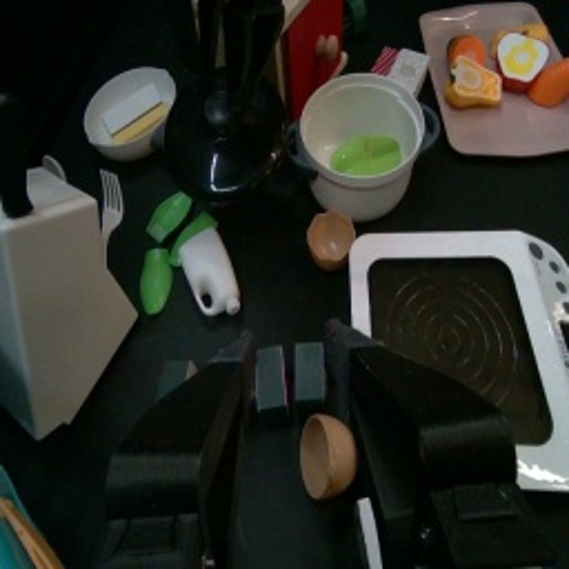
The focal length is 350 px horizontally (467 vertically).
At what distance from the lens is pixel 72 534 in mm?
299

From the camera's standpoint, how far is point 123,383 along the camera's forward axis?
351 millimetres

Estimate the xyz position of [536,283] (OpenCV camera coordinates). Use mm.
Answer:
(231, -3, 318)

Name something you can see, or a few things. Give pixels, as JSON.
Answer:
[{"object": "small wooden cup", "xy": [327, 454]}]

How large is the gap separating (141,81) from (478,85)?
0.472 metres

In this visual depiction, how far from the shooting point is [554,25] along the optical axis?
51.7 centimetres

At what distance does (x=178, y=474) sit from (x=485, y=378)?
12.19 inches

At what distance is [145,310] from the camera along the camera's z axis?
0.378 meters

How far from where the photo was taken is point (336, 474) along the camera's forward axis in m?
0.257

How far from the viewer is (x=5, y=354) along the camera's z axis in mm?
284

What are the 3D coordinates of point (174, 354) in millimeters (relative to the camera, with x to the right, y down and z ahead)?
(-114, 52, 357)

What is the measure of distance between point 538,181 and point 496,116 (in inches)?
3.54

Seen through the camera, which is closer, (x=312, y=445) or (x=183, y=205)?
(x=312, y=445)

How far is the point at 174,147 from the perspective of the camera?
13.94 inches

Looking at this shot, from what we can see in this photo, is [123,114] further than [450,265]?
Yes

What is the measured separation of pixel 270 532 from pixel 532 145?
440 millimetres

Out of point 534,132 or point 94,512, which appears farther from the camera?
point 534,132

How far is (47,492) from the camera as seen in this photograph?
0.316 meters
